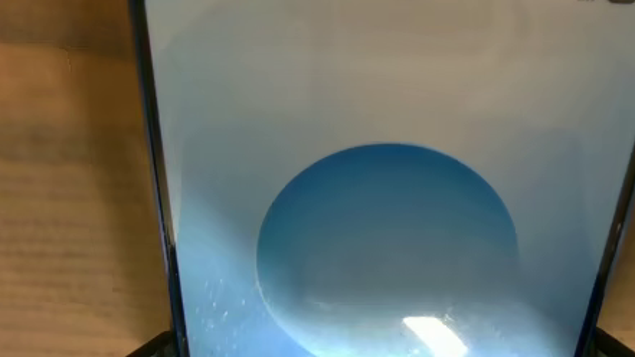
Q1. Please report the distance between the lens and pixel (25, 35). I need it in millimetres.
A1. 77 millimetres.

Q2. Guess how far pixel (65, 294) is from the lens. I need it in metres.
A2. 0.095 metres.

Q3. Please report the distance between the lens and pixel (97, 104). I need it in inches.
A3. 3.2 inches.

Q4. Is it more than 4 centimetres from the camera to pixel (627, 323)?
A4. Yes.

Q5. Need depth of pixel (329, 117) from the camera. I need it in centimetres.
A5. 6.7 centimetres.

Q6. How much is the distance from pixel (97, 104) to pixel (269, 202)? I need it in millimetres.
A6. 33 millimetres.

